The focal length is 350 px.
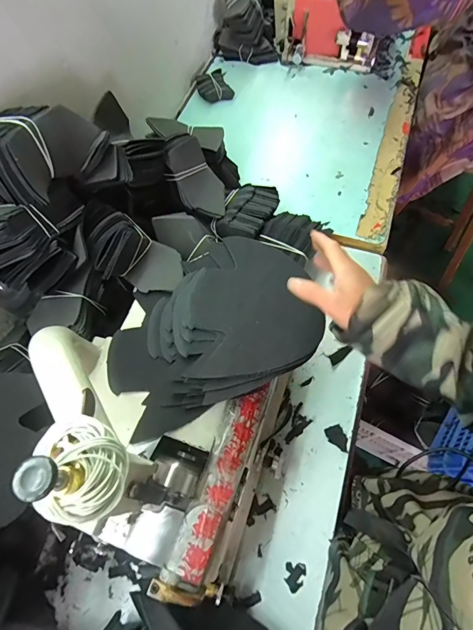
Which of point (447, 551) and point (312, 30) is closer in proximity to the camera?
point (447, 551)

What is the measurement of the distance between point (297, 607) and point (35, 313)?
0.527m

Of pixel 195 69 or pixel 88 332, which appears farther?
pixel 195 69

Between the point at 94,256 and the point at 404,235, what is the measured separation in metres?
1.492

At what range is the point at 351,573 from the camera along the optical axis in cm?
36.9

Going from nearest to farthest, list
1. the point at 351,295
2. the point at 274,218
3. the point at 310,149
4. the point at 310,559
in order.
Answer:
the point at 351,295 → the point at 310,559 → the point at 274,218 → the point at 310,149

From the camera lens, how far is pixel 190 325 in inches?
16.59

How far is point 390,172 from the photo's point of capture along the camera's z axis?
2.452 ft

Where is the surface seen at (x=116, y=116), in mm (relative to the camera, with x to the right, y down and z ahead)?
(-185, -308, 537)

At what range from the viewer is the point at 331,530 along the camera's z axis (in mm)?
487

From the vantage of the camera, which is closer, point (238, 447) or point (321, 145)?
point (238, 447)

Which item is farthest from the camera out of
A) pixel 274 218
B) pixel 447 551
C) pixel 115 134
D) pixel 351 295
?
pixel 274 218

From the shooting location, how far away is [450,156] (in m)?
0.870

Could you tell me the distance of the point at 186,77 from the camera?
866 mm

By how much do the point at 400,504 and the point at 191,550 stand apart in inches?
9.81

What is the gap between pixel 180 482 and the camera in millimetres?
394

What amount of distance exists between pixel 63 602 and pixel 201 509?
0.905 feet

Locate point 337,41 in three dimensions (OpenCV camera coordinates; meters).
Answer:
(0.249, -0.679, 0.860)

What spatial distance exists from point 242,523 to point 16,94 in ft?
2.491

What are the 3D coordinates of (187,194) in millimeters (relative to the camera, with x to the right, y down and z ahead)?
(-85, -208, 596)

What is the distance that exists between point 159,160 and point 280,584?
0.634m

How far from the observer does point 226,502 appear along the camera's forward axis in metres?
0.387

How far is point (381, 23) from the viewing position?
631 millimetres
